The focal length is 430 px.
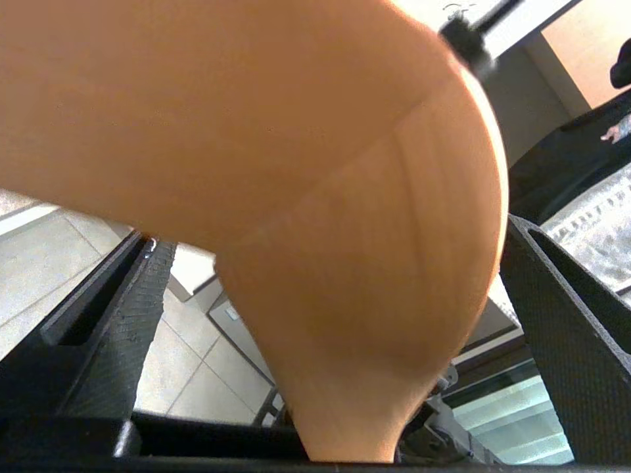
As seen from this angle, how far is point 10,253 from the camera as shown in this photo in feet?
4.748

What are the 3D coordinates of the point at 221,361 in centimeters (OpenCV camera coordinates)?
(-39.3, 52.9, 181.3)

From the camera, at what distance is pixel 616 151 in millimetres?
883

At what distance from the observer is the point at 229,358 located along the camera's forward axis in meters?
1.857

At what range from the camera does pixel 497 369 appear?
4.334 ft

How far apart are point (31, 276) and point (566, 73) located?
6.291 feet

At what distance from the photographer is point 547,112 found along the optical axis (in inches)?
67.16

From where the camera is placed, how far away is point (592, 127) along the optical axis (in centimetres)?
107.4

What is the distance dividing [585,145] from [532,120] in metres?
0.739

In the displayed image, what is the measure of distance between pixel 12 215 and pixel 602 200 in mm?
1498

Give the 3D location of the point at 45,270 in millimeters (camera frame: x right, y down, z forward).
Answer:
(-986, 126, 1542)

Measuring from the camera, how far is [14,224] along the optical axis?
1.258m

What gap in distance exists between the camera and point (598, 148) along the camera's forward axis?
100.8cm

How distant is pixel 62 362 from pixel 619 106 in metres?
1.294
